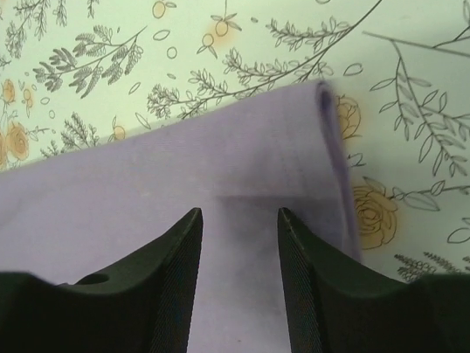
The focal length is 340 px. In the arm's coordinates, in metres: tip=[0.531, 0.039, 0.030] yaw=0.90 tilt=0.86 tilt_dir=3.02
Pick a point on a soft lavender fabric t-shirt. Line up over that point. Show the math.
Soft lavender fabric t-shirt: at (58, 218)
Spot straight below the gripper: (254, 207)
Error right in the image: about -0.162 m
Error up in the image: about -0.032 m
Image right, in the arm's axes = (cos(yaw), sin(yaw)) = (cos(0.90), sin(0.90)) = (0.622, 0.783)
Image up, in the arm's axes = (-sin(yaw), cos(yaw)) = (-0.783, 0.622)
Move = error right * image right + error up * image up = -0.162 * (0.622, 0.783) + (-0.032) * (-0.783, 0.622) = (-0.076, -0.147) m
Goal = tip + move = (0.531, 0.039) + (-0.076, -0.147) = (0.455, -0.108) m
Length of the move = sqrt((-0.076)^2 + (-0.147)^2) = 0.165 m
Lined up before moving (within 0.02 m)? 0.165 >= 0.02, so no
